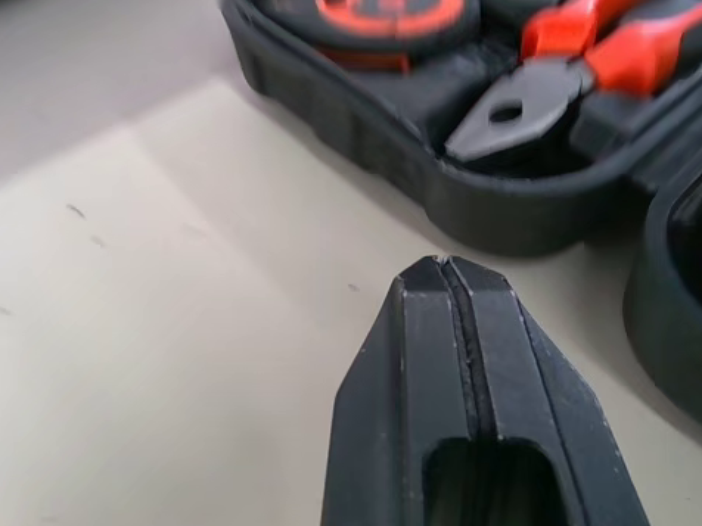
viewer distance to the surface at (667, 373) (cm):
12
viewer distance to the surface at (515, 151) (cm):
14
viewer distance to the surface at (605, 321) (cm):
14
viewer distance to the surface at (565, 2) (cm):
18
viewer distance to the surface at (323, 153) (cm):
18
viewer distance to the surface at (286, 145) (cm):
18
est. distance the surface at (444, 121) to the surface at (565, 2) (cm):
7
